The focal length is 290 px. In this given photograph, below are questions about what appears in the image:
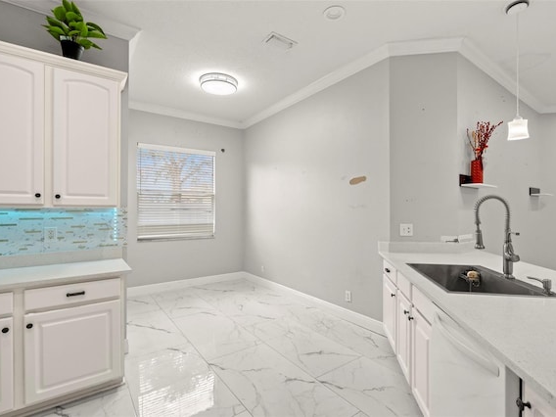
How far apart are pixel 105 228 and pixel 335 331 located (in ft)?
7.84

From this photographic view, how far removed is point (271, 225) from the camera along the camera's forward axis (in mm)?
4527

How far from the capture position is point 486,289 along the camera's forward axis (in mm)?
1849

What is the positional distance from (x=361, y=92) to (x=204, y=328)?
3.03 meters

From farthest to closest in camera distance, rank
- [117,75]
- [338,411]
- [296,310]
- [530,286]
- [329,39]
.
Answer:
[296,310]
[329,39]
[117,75]
[338,411]
[530,286]

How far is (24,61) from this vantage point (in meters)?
1.90

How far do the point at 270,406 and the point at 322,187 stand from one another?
2.39m

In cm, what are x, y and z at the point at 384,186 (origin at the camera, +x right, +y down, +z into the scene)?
(106, -22, 286)

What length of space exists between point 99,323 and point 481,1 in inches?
141

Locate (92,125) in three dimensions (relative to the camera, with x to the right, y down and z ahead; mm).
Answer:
(-1337, -598, 2124)

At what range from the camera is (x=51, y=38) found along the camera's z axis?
2259 millimetres

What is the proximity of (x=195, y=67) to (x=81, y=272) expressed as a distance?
2364mm

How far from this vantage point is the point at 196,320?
10.9 ft

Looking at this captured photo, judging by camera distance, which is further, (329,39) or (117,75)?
(329,39)

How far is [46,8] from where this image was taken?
7.28 ft

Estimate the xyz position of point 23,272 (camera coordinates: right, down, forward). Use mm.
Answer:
(-1706, 429, 1982)

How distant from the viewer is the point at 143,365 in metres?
2.40

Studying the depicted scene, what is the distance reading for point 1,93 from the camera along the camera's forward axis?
6.05ft

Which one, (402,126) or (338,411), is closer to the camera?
(338,411)

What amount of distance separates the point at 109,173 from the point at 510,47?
12.3 feet

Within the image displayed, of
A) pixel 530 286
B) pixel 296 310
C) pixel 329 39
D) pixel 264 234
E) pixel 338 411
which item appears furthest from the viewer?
pixel 264 234

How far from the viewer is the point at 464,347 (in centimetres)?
106

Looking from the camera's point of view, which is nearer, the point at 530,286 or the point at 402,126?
the point at 530,286
